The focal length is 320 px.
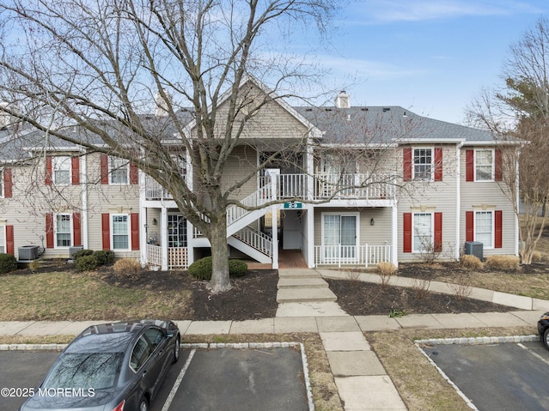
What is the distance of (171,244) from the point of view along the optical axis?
640 inches

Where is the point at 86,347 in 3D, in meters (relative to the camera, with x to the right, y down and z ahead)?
(-2.92, 2.20, 4.98)

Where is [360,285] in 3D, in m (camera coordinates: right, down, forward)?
(3.02, 2.81, 11.28)

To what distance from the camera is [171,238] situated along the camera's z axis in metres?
16.3

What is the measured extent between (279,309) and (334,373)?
11.7 ft

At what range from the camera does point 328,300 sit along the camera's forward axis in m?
10.2

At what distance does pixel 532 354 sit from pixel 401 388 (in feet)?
11.9

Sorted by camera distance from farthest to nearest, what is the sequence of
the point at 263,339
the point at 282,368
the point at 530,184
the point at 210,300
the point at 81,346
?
the point at 530,184 → the point at 210,300 → the point at 263,339 → the point at 282,368 → the point at 81,346

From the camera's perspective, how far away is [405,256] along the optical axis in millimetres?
15866

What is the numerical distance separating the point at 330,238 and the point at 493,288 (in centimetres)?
673

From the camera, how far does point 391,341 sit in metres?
7.41

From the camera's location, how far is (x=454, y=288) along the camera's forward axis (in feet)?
34.9

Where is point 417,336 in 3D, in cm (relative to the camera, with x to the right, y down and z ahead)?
(341, 312, 762)

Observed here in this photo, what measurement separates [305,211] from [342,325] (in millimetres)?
7482

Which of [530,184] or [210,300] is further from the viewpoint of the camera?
[530,184]

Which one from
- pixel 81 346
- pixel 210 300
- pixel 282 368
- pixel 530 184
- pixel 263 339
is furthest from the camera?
pixel 530 184

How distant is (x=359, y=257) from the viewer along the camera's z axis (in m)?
14.9

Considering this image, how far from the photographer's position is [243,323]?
864 centimetres

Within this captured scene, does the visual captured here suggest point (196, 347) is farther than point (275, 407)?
Yes

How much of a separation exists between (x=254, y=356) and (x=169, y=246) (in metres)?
10.5

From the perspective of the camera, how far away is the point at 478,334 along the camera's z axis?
25.4ft

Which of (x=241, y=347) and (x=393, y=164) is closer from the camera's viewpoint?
(x=241, y=347)

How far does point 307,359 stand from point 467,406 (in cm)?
284
